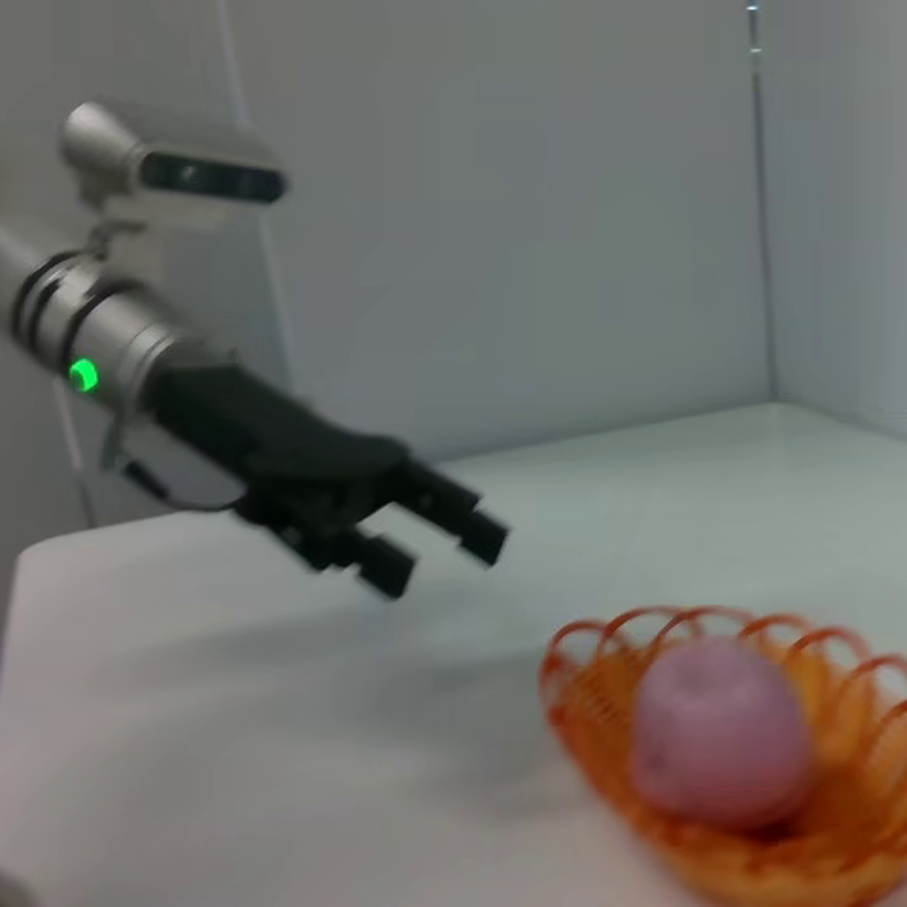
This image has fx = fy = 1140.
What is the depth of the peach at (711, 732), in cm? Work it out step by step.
Physical size: about 5.8 cm
Opposite edges: (632, 732), (811, 732)
Apparent size = 811 - 632 = 179 px
Depth = focal length * physical size / apparent size = 1140 * 5.8 / 179 = 36.9 cm
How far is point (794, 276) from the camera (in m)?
0.940
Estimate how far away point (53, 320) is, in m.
0.521
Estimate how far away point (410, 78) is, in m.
0.829
